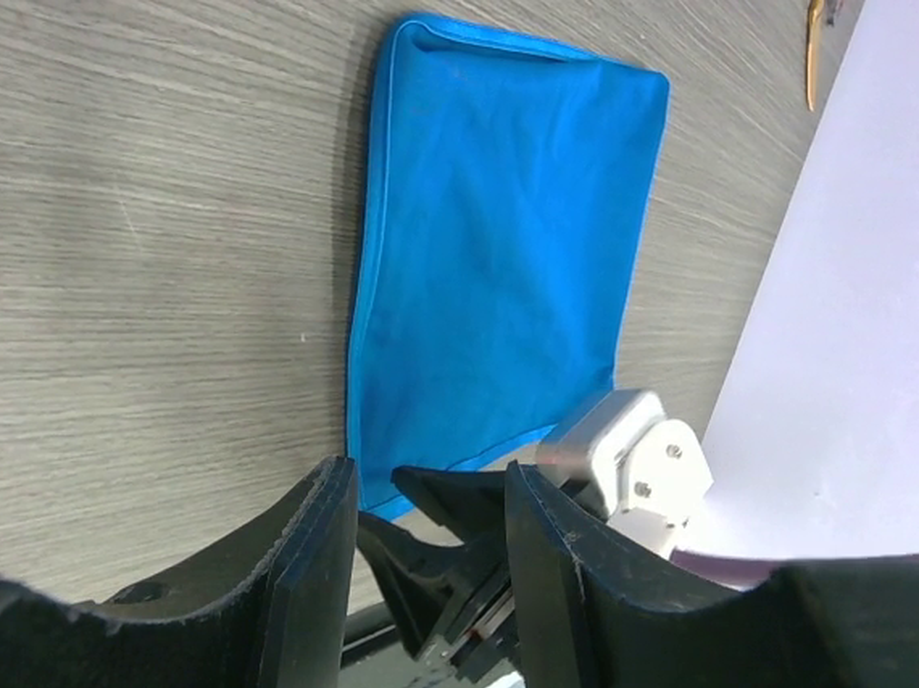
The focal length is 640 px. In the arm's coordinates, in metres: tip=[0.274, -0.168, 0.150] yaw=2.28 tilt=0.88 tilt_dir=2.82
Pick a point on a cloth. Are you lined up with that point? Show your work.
Cloth: at (515, 144)
Spot straight below the gripper: (162, 321)
Gap right in the image ≈ 0.198 m
Gap up in the image ≈ 0.048 m
Image right, in the arm's axes = (cos(yaw), sin(yaw)) = (cos(2.28), sin(2.28)) = (-0.651, 0.759)
Image up, in the arm's axes = (-sin(yaw), cos(yaw)) = (-0.759, -0.651)
Move = gap right · image right + gap up · image up = 0.198 · (-0.651, 0.759) + 0.048 · (-0.759, -0.651) = (-0.165, 0.119) m
New position = tip + move = (0.274, -0.168) + (-0.165, 0.119) = (0.109, -0.049) m
Distance to move = √((-0.165)² + 0.119²) = 0.203 m
Lined up (within 0.02 m)? 0.203 ≥ 0.02, so no
